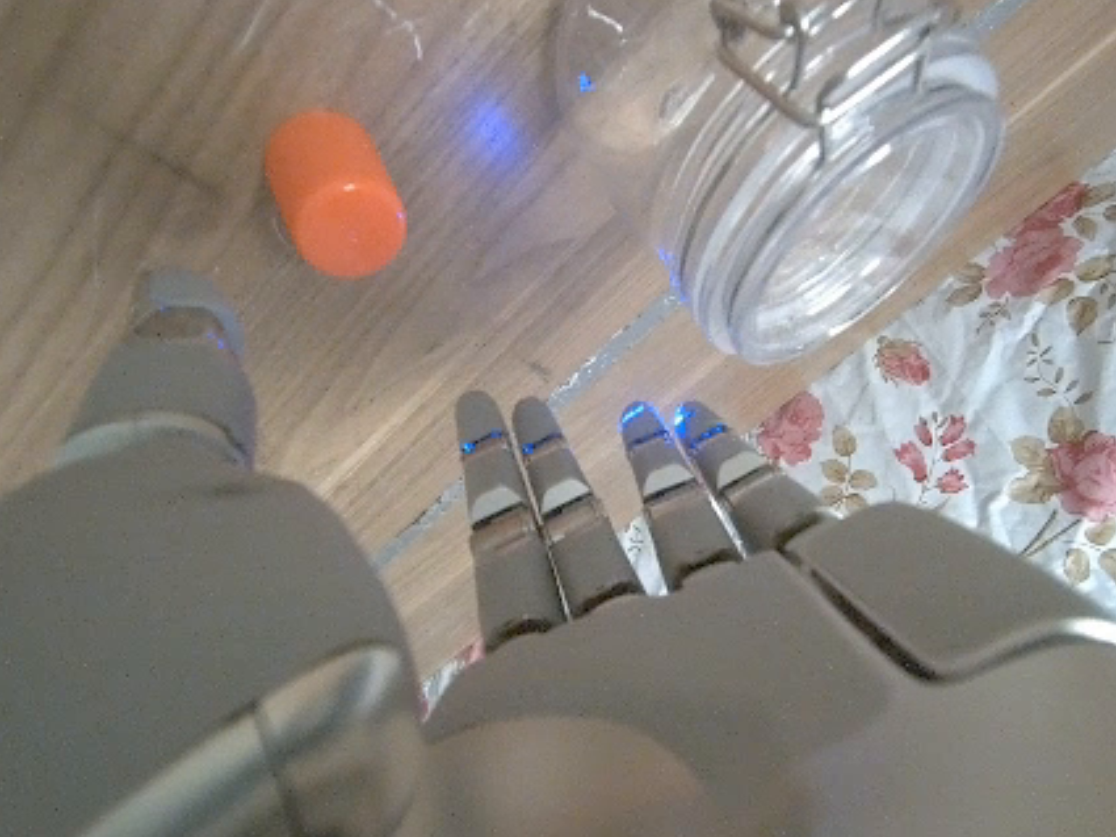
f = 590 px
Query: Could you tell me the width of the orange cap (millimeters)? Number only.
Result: 25
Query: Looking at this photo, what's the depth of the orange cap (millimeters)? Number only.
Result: 131
